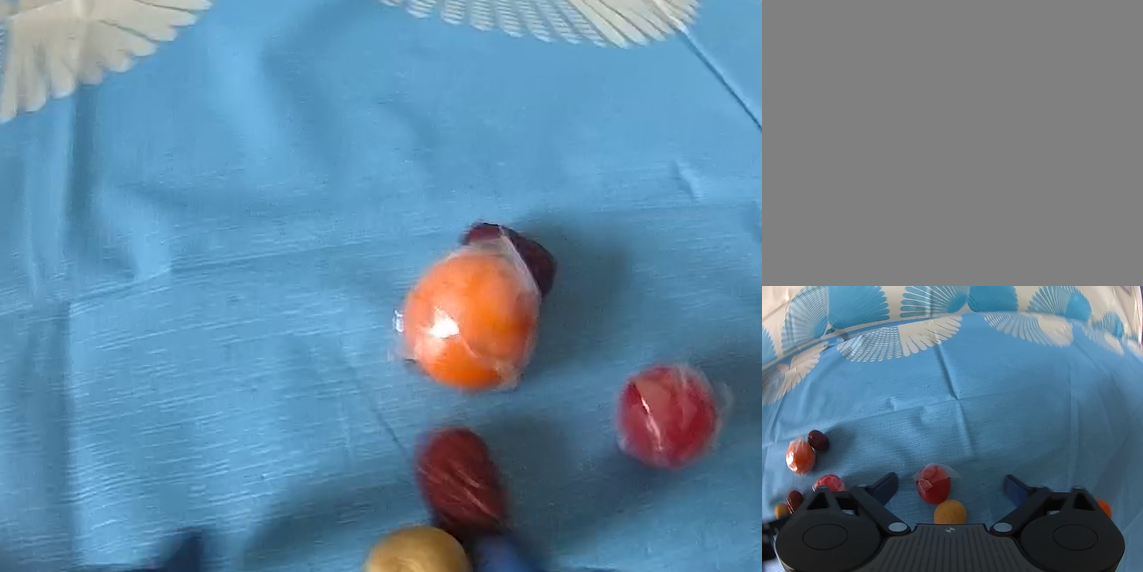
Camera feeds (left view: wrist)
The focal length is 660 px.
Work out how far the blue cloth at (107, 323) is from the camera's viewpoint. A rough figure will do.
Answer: 20 centimeters
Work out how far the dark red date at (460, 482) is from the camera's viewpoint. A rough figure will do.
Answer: 17 centimeters
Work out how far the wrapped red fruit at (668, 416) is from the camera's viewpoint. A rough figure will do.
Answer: 17 centimeters
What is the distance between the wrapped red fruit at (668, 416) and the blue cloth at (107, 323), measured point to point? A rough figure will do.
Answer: 17 centimeters
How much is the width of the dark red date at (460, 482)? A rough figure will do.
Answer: 2 centimeters
